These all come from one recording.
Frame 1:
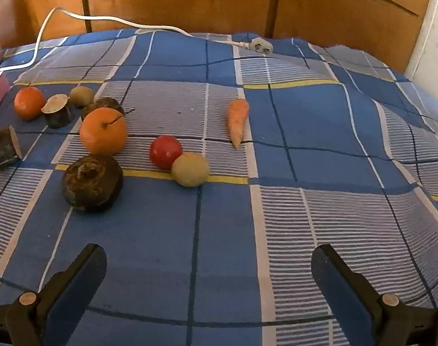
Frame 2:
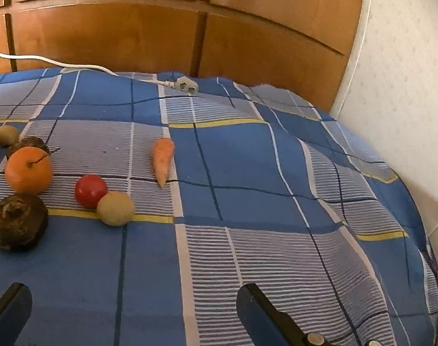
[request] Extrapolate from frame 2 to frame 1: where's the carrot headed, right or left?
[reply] right
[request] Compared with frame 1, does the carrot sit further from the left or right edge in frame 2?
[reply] right
